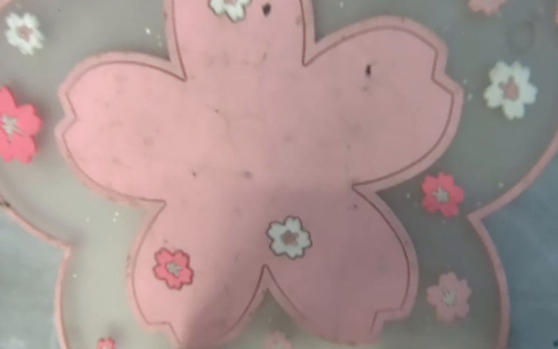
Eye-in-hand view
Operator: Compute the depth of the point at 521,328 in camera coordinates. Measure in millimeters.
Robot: Approximately 86mm
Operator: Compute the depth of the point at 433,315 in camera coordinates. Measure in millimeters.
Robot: Approximately 91mm
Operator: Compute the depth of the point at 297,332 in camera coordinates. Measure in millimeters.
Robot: Approximately 100mm
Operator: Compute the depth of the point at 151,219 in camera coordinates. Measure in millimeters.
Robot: Approximately 106mm
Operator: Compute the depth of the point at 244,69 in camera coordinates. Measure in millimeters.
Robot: Approximately 94mm
